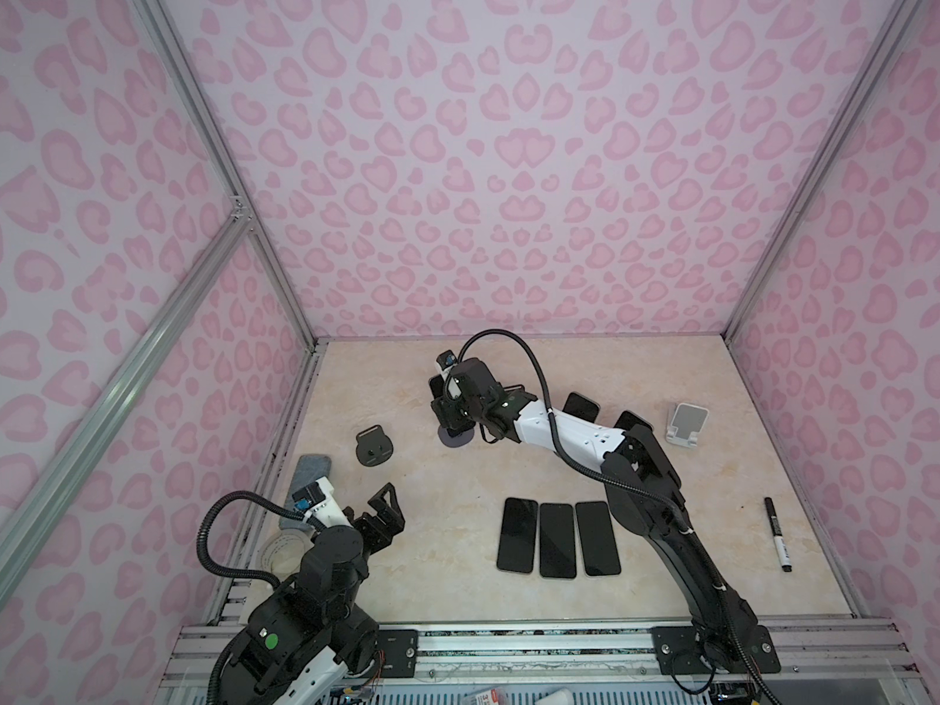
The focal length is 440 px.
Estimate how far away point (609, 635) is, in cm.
77.5
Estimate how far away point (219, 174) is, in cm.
86.7
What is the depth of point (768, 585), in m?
0.827
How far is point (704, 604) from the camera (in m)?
0.640
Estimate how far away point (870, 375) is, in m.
0.824
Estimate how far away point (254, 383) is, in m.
1.010
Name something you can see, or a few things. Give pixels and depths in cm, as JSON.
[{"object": "front left black phone", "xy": [557, 519], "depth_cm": 89.0}, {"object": "front centre white phone", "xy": [600, 553], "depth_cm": 84.8}, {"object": "back left round stand", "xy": [462, 439], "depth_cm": 100.7}, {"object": "front left round stand", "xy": [373, 448], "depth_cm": 96.1}, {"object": "aluminium base rail", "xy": [483, 651], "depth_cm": 76.3}]
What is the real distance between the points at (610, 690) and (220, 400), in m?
0.896
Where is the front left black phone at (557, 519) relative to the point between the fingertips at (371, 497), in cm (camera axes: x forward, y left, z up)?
15.0, -33.4, -8.7
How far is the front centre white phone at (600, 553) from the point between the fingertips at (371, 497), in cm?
44.7
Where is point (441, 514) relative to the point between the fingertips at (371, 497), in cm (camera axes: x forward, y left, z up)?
17.0, -9.7, -8.4
